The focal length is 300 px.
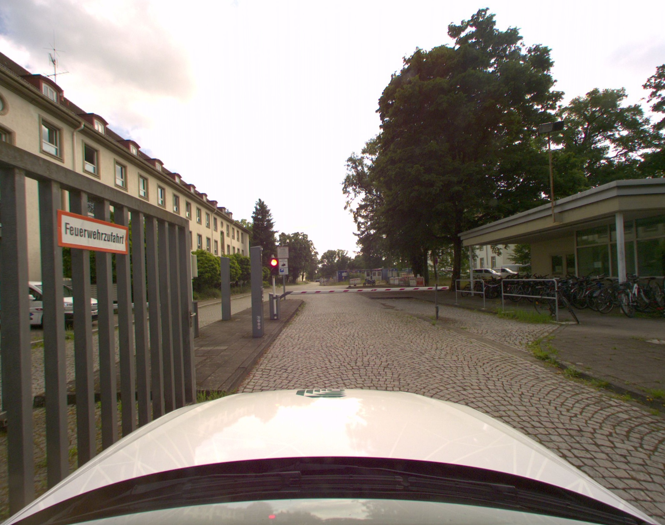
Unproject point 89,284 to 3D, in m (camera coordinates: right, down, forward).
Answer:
(-1.61, 0.15, 1.87)

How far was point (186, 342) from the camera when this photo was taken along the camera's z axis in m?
3.14

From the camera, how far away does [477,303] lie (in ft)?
44.1

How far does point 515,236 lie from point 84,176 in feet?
53.8

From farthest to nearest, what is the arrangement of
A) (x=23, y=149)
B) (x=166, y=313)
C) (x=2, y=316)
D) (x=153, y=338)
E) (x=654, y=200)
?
(x=654, y=200), (x=166, y=313), (x=153, y=338), (x=23, y=149), (x=2, y=316)

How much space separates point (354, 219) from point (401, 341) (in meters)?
41.1

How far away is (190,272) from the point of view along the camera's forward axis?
3.28 meters

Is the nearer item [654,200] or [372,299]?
[654,200]

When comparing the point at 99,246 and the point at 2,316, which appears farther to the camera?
the point at 99,246

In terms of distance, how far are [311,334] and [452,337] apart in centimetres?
343

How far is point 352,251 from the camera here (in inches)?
2068

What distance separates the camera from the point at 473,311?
1172 centimetres

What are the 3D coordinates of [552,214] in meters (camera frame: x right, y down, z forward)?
(7.88, -1.69, 11.26)

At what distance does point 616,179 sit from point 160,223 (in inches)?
457

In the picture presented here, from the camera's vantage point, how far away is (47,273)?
1.58 metres

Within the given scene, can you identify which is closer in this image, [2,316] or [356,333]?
[2,316]

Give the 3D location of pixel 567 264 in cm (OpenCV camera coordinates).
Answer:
(1207, 16, 1603)

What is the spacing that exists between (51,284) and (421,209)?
20.3 m

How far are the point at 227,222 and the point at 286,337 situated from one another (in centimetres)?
4575

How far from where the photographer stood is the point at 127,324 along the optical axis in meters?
2.21

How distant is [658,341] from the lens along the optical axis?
5.66m

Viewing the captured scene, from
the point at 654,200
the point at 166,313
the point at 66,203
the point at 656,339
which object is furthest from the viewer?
the point at 654,200

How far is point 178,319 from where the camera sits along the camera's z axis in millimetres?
3003
